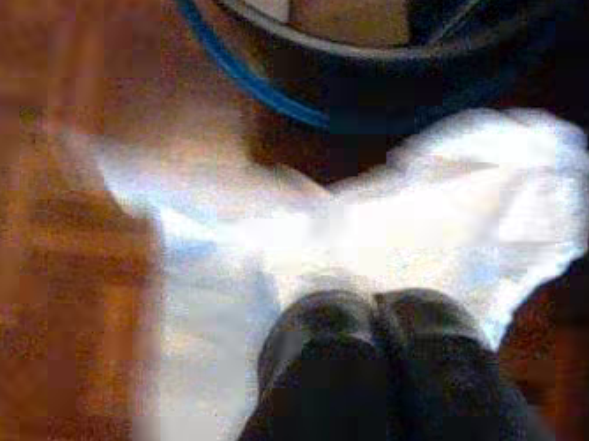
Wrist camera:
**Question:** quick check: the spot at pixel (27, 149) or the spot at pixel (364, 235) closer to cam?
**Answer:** spot at pixel (364, 235)

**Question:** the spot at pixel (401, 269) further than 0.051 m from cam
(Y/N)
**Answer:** Y

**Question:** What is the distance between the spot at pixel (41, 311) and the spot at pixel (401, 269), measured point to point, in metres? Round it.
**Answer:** 0.59

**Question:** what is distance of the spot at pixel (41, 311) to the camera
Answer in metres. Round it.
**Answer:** 0.64

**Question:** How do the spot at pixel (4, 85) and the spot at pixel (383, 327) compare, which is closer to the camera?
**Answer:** spot at pixel (383, 327)

